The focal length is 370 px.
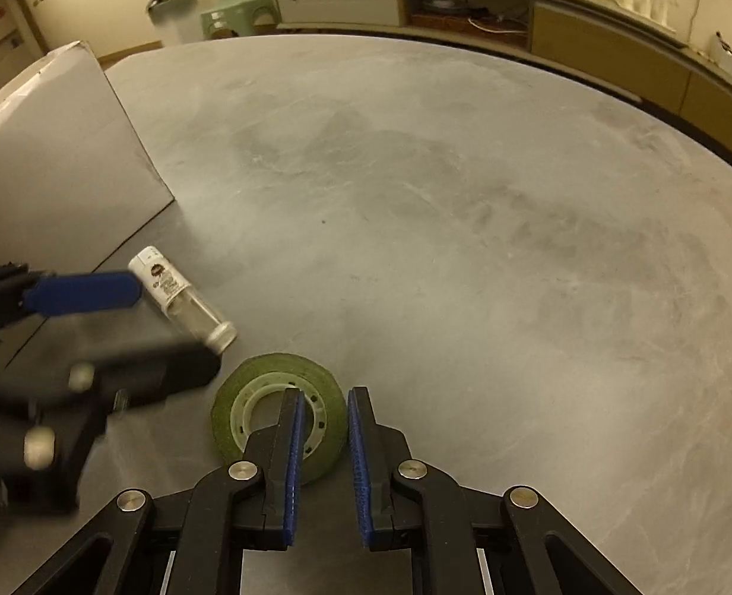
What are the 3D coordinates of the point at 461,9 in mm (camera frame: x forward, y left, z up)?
(1060, -409, 1103)

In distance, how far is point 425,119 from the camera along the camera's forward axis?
22.9cm

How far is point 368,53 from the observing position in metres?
0.311

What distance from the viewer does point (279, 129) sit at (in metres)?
0.236

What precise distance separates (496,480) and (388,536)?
0.206 ft

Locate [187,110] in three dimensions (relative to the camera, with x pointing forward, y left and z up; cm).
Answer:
(28.4, 16.3, 18.0)

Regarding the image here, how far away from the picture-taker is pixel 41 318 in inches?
6.21

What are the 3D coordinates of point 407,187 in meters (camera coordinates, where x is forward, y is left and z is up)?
(0.191, -0.023, 0.059)

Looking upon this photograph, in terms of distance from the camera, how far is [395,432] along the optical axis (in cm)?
9.8

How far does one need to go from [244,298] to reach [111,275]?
68mm

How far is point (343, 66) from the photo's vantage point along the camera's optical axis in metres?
0.295

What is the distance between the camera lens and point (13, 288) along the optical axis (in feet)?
0.328

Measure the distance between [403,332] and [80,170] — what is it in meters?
0.180

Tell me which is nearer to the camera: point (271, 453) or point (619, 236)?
point (271, 453)

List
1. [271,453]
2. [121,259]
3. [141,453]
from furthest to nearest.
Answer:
[121,259], [141,453], [271,453]

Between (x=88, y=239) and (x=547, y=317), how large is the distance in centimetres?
23.9

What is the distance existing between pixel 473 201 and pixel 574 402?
11.0cm

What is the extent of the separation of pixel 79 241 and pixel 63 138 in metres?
0.062

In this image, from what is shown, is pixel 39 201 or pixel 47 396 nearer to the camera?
pixel 47 396

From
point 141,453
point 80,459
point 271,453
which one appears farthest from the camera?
point 141,453

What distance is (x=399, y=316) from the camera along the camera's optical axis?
0.149 m

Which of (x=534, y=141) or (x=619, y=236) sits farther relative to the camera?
(x=534, y=141)

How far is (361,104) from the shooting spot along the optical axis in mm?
247
